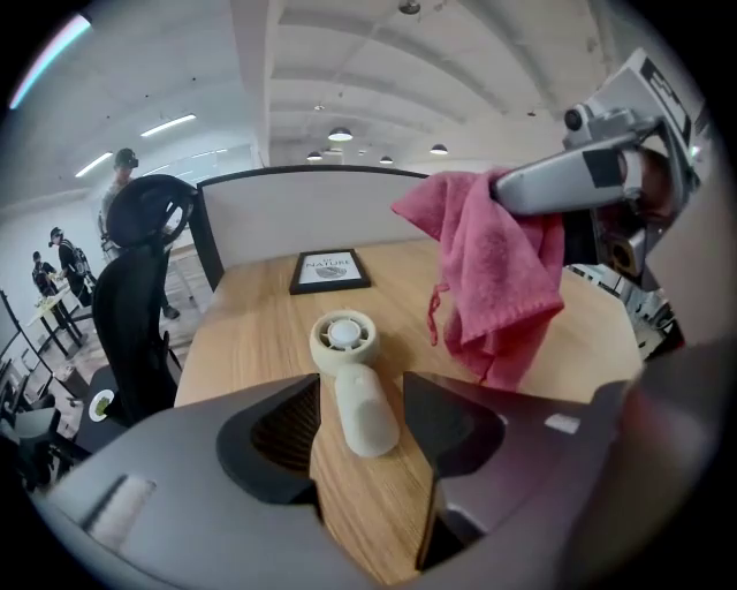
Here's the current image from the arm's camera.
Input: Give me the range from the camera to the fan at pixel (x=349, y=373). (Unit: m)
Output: The camera is 0.145 m from the fan at pixel (x=349, y=373).
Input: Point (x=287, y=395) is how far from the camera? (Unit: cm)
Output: About 6.1 cm.
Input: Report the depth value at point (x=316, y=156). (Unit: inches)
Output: 204.6 in from the camera.
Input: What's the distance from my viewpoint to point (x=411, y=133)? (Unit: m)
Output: Roughly 4.974 m from the viewpoint.
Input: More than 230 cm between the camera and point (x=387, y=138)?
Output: Yes.
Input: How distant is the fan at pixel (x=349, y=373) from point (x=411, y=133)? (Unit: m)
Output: Estimated: 7.855 m.
